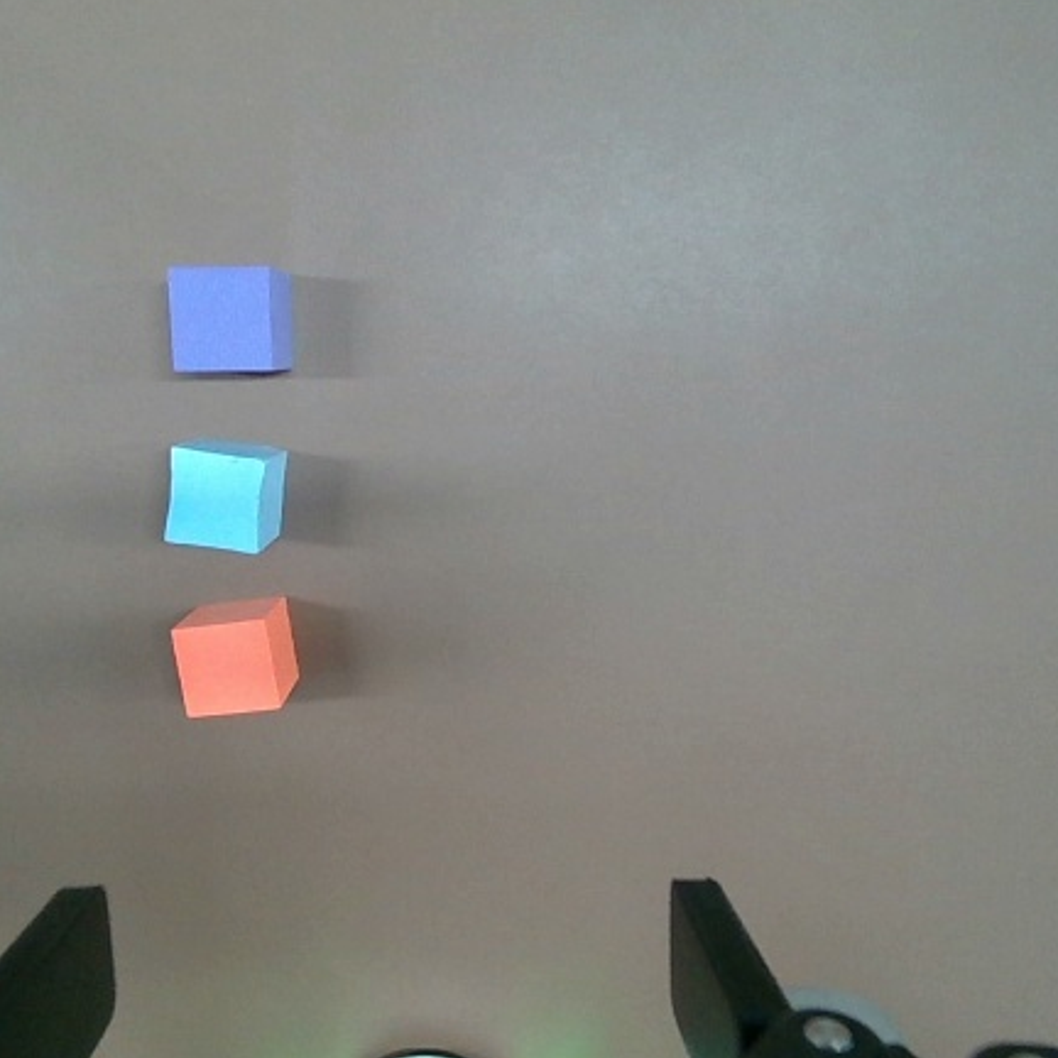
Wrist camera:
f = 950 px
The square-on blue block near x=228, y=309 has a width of 70 millimetres.
